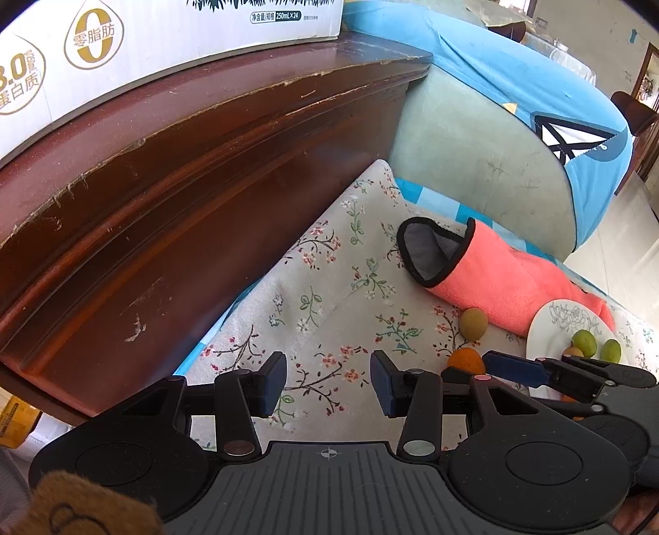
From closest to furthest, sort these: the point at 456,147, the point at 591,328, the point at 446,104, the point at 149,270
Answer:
1. the point at 149,270
2. the point at 591,328
3. the point at 446,104
4. the point at 456,147

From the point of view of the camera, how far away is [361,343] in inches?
9.44

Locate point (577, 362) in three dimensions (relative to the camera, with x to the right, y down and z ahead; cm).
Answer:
(17.6, 5.6, 16.1)

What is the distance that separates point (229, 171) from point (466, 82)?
1.053 feet

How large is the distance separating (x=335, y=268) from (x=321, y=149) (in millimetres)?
99

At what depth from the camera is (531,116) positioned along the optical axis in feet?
0.87

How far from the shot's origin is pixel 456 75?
28.8cm

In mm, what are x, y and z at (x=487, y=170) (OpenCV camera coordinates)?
(209, -152, 349)

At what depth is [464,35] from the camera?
0.25 meters

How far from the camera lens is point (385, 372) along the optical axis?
0.11 m

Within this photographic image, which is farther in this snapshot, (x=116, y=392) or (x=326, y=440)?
(x=326, y=440)

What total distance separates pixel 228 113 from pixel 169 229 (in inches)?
2.40

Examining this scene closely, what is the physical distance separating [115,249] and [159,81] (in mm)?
89

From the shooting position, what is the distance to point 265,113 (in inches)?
4.79

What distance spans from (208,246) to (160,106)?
87 mm

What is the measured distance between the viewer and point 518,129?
0.29 m

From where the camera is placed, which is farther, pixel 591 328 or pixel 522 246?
pixel 522 246

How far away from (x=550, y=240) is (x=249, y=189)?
0.41 metres

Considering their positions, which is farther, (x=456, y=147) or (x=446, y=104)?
(x=456, y=147)

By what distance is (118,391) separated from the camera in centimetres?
14.3

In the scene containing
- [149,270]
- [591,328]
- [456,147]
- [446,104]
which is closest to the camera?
[149,270]

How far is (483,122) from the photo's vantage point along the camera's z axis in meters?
0.31

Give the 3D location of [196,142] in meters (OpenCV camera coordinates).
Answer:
(-0.050, -0.053, 0.098)
